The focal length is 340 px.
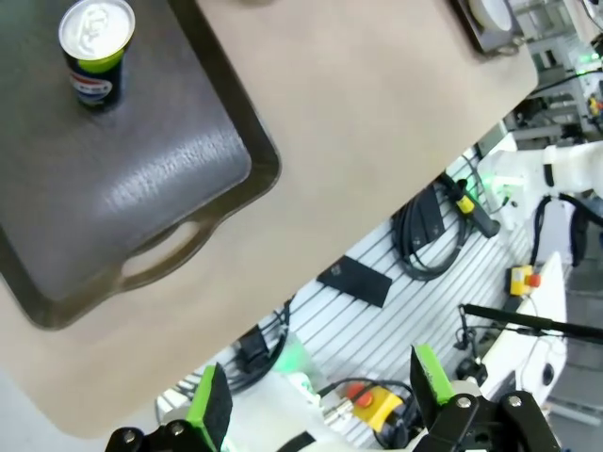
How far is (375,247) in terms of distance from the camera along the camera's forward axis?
65.0 cm

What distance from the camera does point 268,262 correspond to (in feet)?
1.227

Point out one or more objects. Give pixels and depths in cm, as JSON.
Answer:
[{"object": "can", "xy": [97, 49], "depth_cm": 18.0}, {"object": "tray", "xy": [141, 187], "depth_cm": 29.2}]

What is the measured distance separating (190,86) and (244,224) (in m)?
0.155

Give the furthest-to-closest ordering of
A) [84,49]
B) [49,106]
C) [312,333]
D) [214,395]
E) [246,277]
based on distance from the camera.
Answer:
[312,333], [246,277], [49,106], [84,49], [214,395]

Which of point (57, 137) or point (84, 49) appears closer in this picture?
point (84, 49)

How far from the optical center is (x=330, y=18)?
15.97 inches

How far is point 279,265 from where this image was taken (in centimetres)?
38.1

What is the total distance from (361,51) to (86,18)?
37.6 cm

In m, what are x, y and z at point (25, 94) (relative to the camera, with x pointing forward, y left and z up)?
(0.219, 0.240, 0.124)

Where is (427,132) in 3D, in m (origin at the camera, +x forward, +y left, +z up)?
(0.513, -0.217, 0.165)

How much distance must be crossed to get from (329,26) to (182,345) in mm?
434

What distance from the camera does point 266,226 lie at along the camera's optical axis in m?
0.370

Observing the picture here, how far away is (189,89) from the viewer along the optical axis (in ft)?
1.026

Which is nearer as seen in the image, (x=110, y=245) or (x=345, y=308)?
(x=110, y=245)

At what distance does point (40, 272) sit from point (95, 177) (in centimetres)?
9.8

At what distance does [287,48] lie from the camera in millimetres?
376

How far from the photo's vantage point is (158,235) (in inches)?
11.92
